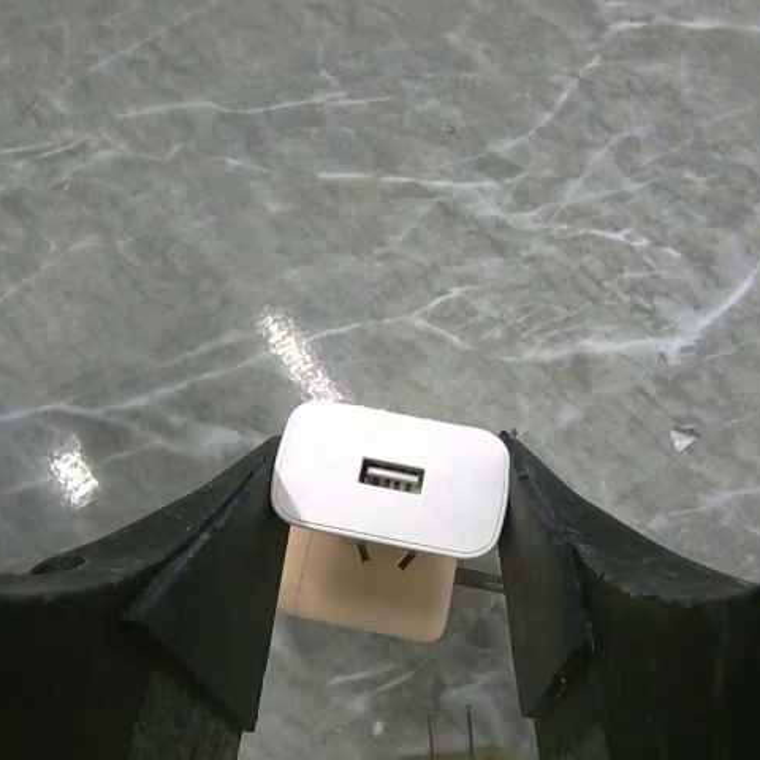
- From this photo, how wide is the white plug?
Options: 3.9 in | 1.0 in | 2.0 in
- 1.0 in
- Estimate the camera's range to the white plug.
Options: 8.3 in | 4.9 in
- 4.9 in
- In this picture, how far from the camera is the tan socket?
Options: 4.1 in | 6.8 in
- 6.8 in
